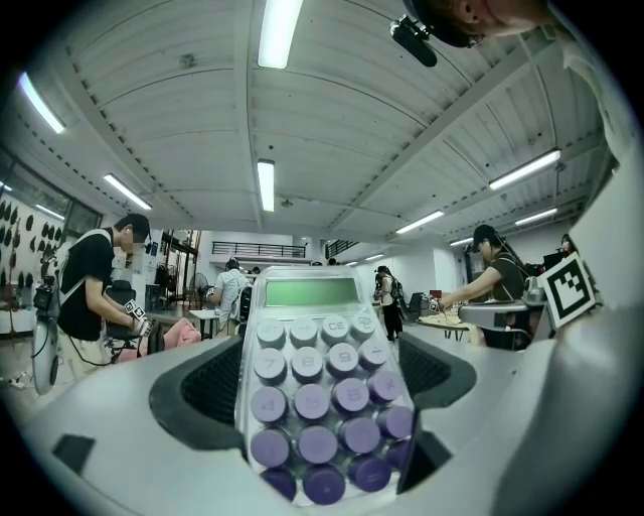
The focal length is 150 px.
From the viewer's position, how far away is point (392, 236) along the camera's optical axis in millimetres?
4535

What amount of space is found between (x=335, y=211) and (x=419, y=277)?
357.9 centimetres

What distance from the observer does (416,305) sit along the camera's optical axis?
152.87 inches

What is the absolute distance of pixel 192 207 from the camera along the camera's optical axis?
2839 mm

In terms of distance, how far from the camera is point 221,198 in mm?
2666

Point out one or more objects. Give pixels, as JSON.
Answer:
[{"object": "calculator", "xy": [314, 343]}]

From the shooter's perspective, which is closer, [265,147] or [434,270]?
[265,147]

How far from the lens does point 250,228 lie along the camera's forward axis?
3917 mm

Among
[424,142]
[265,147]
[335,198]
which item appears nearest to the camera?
[424,142]

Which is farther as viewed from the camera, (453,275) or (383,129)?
(453,275)

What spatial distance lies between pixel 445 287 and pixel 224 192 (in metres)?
6.456

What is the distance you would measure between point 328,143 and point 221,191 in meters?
2.097

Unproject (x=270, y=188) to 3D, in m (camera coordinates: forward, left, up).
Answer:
(1.953, 0.702, 0.991)

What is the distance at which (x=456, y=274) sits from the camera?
423.5 cm

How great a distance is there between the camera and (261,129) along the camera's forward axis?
1.368 m

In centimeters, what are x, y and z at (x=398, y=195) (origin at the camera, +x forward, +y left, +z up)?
(261.4, -151.6, 125.3)

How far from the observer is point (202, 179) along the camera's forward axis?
2053 millimetres

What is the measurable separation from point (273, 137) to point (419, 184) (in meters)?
2.432
